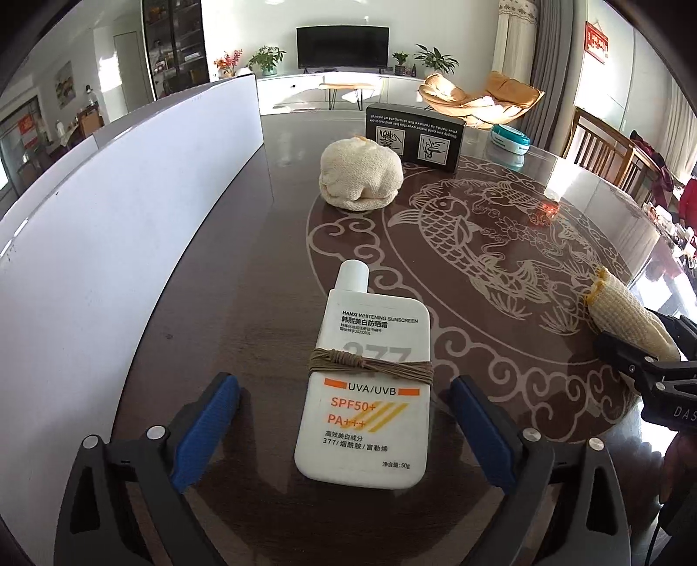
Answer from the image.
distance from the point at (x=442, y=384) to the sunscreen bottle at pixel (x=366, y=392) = 4 centimetres
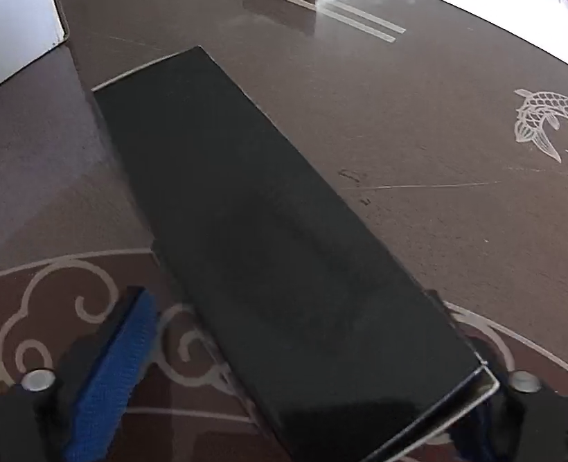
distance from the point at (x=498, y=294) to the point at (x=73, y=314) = 12 centimetres
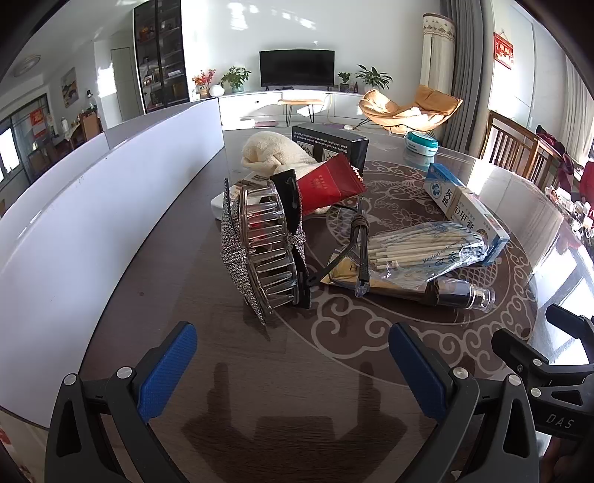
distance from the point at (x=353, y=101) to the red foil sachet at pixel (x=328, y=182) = 271 centimetres
